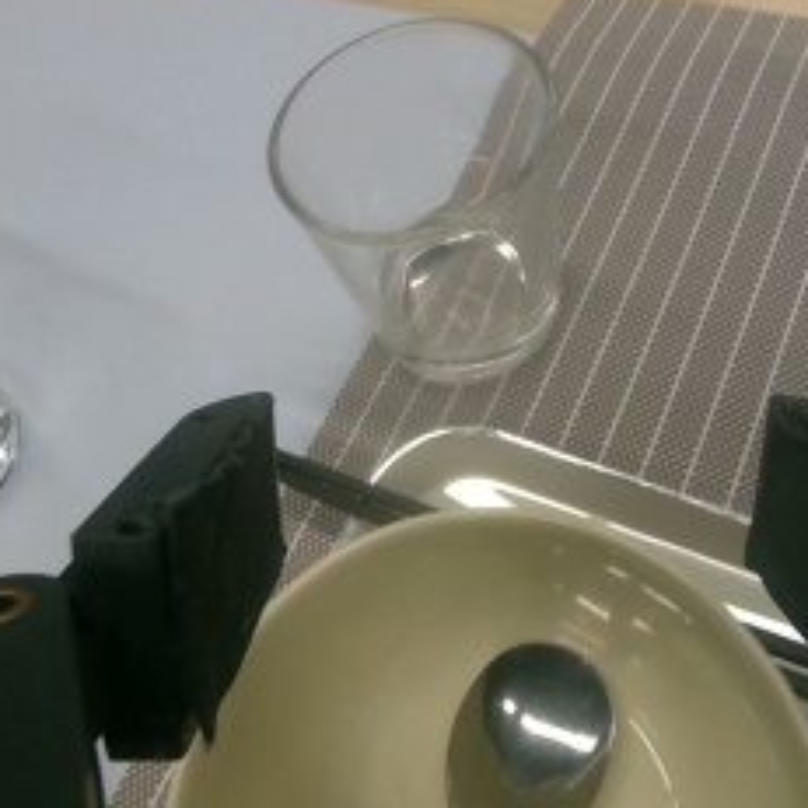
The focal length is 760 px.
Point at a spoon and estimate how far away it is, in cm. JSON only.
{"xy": [533, 725], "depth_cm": 17.7}
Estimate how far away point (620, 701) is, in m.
0.18
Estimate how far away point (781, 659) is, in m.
0.19
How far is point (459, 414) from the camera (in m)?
0.25
